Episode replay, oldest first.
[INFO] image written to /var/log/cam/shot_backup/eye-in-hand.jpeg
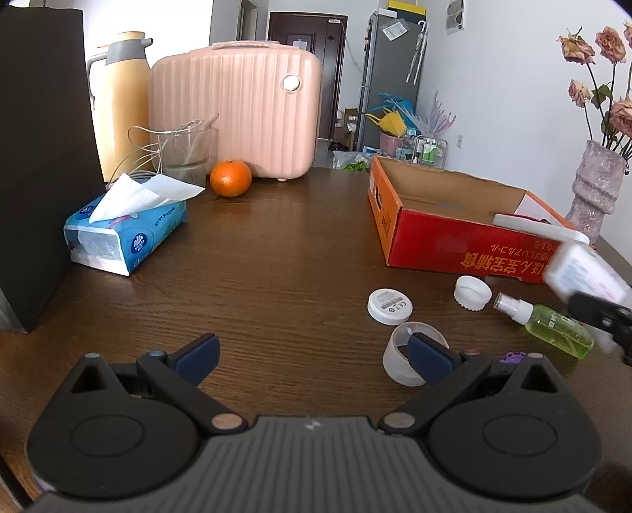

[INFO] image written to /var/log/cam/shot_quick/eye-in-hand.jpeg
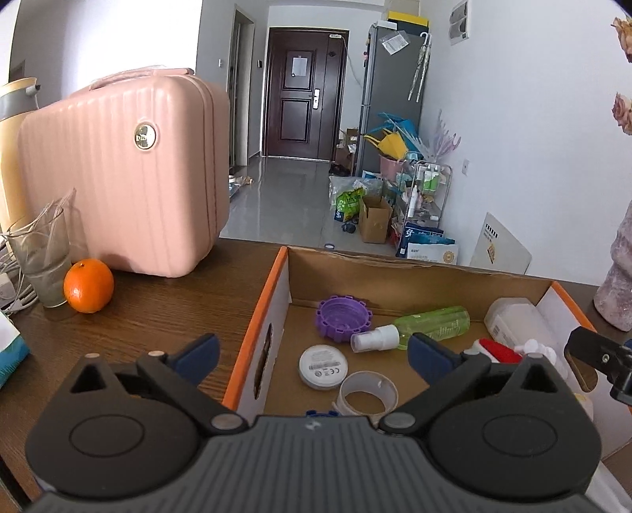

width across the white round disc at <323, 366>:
4.2cm
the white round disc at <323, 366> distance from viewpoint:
23.7cm
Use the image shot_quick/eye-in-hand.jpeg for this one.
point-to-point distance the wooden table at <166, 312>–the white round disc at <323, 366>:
17.6cm
